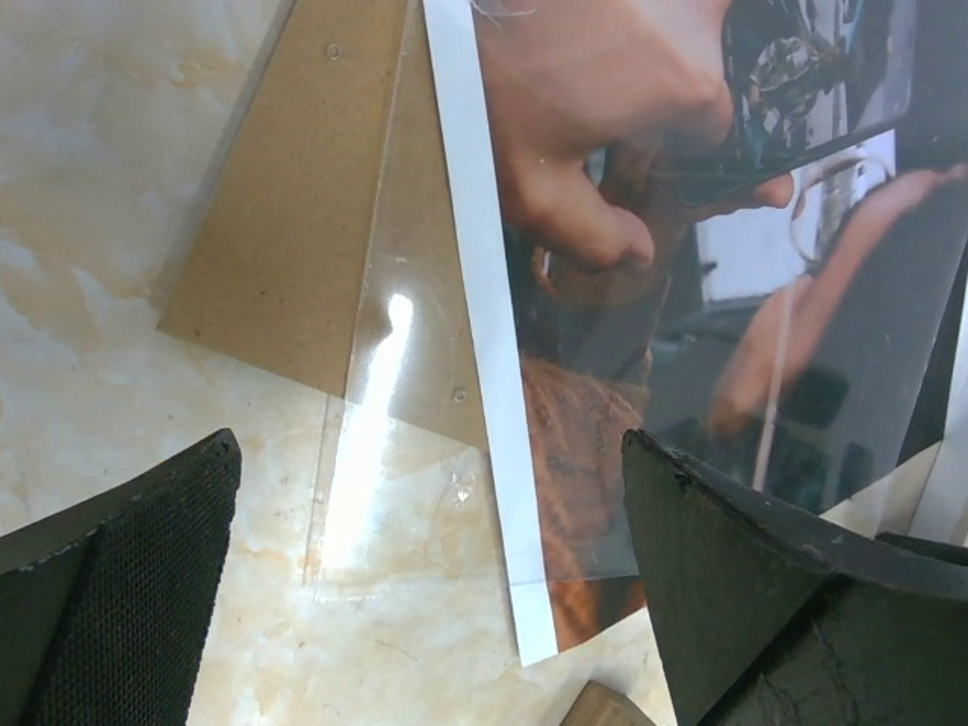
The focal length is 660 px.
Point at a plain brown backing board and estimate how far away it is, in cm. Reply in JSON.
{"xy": [324, 189], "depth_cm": 18.4}
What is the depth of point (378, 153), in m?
0.19
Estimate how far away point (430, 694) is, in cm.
25.0
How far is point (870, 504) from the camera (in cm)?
34.3
